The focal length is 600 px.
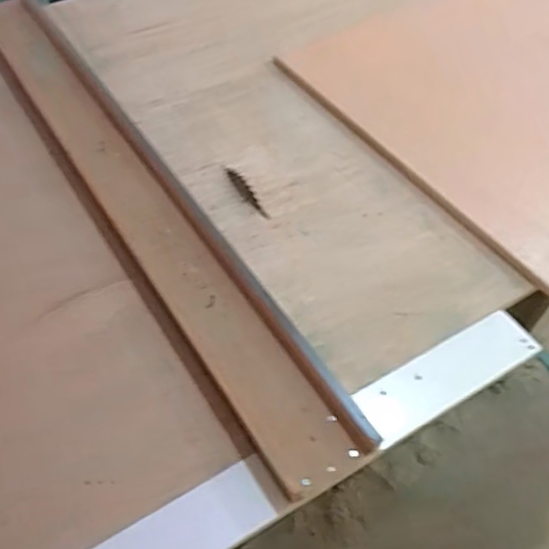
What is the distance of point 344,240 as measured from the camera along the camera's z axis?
1.018 meters

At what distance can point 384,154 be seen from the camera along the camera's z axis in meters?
1.173

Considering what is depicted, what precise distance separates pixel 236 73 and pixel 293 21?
255mm

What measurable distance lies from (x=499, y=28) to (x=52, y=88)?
0.984 m

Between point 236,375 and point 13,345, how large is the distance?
0.332m

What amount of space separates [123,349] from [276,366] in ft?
0.739

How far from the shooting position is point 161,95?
4.106 feet

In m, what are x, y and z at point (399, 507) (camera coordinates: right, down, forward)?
(0.318, 0.597, 1.539)

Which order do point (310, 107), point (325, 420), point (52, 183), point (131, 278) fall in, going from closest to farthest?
point (325, 420)
point (131, 278)
point (52, 183)
point (310, 107)

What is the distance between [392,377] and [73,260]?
0.538 m

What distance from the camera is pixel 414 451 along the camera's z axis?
5.333 ft

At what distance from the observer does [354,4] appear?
1474 mm

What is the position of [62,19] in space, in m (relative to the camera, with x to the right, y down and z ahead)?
(-0.494, -0.594, 1.382)

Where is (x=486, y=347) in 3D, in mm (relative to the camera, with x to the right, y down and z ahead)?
(311, 108, 906)

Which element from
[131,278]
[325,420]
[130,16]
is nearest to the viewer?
[325,420]

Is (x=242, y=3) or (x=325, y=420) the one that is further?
(x=242, y=3)

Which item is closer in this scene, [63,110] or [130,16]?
[63,110]

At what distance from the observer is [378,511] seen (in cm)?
153.1

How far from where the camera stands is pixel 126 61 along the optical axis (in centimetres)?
130.6

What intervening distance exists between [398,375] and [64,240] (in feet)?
1.919

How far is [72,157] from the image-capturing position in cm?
108.1

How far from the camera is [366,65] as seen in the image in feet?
4.568

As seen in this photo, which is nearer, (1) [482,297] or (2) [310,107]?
(1) [482,297]
